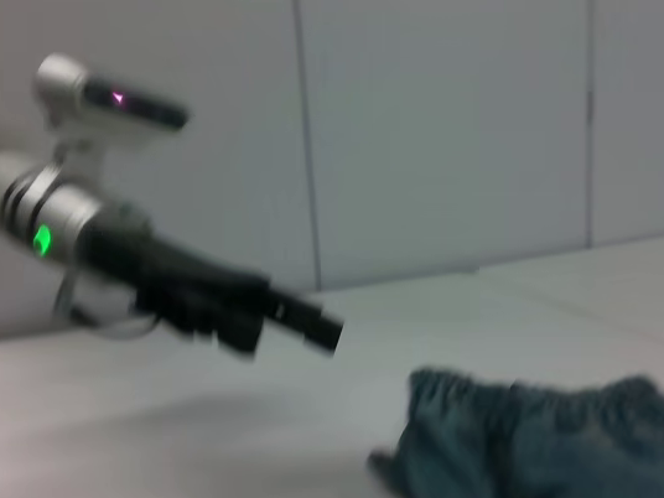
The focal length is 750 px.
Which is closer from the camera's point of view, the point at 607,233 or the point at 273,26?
the point at 273,26

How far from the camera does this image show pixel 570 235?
100.8cm

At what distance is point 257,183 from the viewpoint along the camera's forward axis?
85.2cm

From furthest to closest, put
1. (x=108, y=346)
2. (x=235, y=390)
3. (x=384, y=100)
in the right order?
(x=384, y=100) > (x=108, y=346) > (x=235, y=390)

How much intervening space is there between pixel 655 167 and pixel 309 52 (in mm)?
516

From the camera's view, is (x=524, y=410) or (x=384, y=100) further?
(x=384, y=100)

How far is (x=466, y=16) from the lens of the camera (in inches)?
35.33

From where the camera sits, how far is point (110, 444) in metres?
0.53

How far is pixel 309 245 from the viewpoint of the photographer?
88.9 centimetres

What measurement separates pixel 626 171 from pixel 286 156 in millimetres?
475

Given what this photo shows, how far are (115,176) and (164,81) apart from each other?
11.4 cm

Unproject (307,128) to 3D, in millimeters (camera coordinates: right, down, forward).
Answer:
(-28, -139, 858)

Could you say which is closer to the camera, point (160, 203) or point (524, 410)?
point (524, 410)

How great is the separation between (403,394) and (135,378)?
23.5 cm

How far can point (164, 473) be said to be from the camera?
1.585ft

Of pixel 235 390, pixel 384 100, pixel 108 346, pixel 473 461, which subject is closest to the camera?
pixel 473 461

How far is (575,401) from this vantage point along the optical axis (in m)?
0.44

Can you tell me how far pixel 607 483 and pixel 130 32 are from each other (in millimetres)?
625

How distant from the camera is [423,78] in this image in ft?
2.93

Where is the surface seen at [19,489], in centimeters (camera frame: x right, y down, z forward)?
(-19.5, 15.0, 47.4)

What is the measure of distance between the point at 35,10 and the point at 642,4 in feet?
2.41

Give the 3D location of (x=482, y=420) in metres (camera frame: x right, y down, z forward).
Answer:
(0.086, 0.098, 0.432)

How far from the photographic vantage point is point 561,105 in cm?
96.4
